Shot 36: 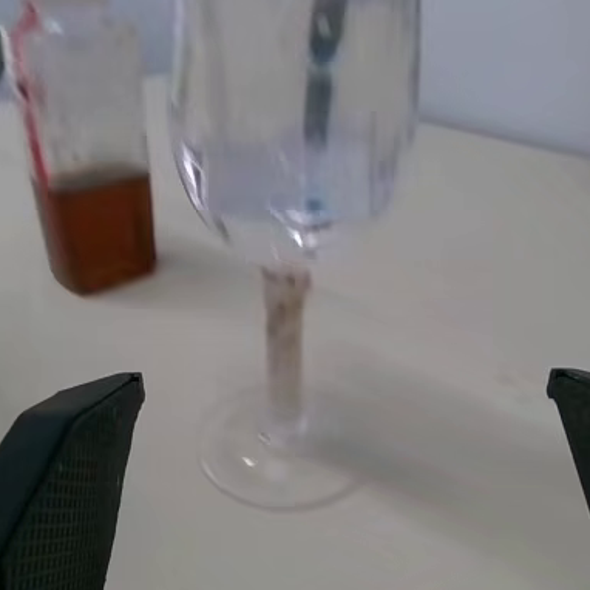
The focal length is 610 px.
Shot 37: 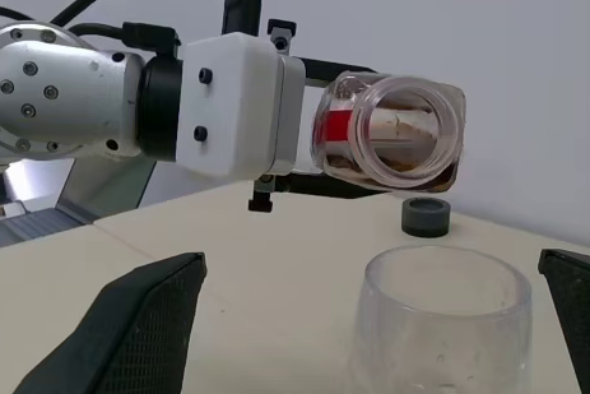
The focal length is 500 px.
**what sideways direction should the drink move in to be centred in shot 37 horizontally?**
Left

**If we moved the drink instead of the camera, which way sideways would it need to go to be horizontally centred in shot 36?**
Right

